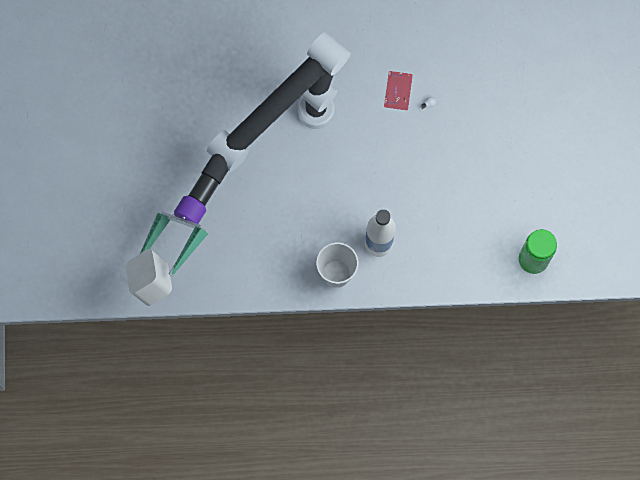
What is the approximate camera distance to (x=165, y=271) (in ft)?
12.42

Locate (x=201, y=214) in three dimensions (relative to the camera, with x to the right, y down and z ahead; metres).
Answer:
(-0.249, -0.054, 3.810)

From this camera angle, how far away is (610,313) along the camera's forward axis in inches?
185.94

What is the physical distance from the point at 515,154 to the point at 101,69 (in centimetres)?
93.3

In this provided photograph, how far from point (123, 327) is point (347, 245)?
107.2cm

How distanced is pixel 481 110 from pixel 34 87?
3.241 ft

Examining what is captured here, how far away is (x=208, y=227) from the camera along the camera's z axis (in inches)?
154.72

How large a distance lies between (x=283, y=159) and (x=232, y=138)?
0.609 feet

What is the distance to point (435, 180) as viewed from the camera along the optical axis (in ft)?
12.99

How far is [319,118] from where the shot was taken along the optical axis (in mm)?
3955

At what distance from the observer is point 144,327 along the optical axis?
470.3 cm

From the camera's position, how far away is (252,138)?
3810 millimetres

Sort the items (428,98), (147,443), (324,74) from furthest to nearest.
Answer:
(147,443) → (428,98) → (324,74)

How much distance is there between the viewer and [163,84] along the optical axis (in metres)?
4.01

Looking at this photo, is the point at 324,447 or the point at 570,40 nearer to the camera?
the point at 570,40

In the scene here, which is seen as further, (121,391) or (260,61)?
(121,391)

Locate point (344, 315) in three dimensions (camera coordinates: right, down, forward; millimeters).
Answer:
(64, 196, 4715)
